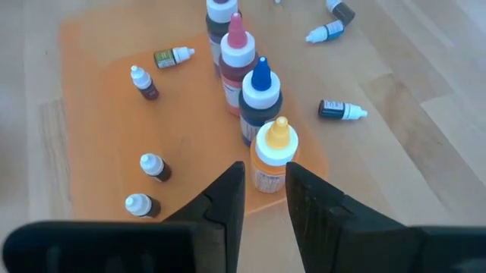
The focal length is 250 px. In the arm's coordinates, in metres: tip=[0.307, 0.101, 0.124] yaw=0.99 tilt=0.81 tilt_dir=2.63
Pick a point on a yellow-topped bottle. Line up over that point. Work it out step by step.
Yellow-topped bottle: pixel (272, 155)
Where the gripper would land: (265, 218)
Gap right in the image ≈ 0.005 m
Gap up in the image ≈ 0.027 m
Image right, in the arm's axes = (cos(yaw), sin(yaw)) = (cos(0.99), sin(0.99)) = (0.549, 0.836)
Image up, in the arm's axes = (-sin(yaw), cos(yaw)) = (-0.836, 0.549)
Move = gap right × image right + gap up × image up = 0.005 × (0.549, 0.836) + 0.027 × (-0.836, 0.549) = (-0.020, 0.019) m
New position = tip + move = (0.307, 0.101) + (-0.020, 0.019) = (0.287, 0.120) m
Distance to move = √((-0.020)² + 0.019²) = 0.028 m
Already lined up (within 0.02 m)? 0.028 ≥ 0.02, so no
